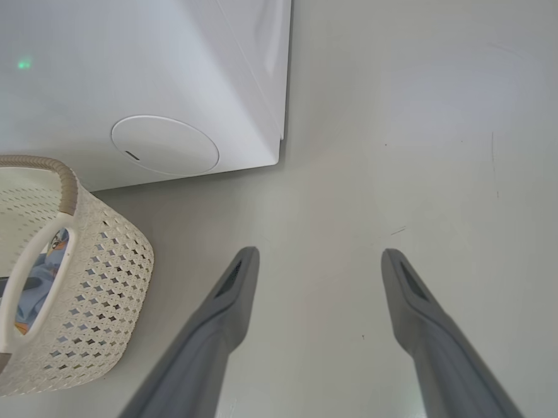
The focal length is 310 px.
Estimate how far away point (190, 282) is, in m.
0.35
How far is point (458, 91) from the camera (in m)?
0.36
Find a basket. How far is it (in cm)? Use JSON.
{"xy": [3, 201], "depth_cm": 37.7}
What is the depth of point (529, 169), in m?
0.31
